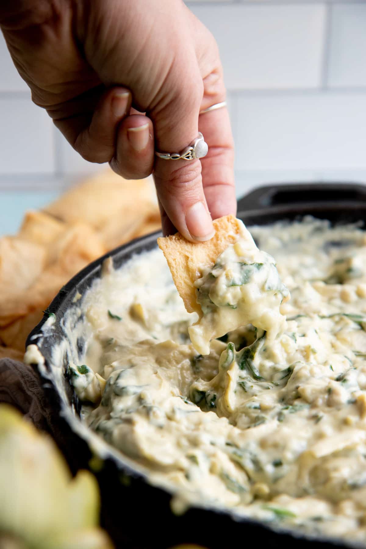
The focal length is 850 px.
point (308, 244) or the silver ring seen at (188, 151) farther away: point (308, 244)
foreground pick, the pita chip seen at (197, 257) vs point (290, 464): point (290, 464)
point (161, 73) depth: 0.310 m
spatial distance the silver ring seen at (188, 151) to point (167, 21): 0.052 m
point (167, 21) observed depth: 0.305 m
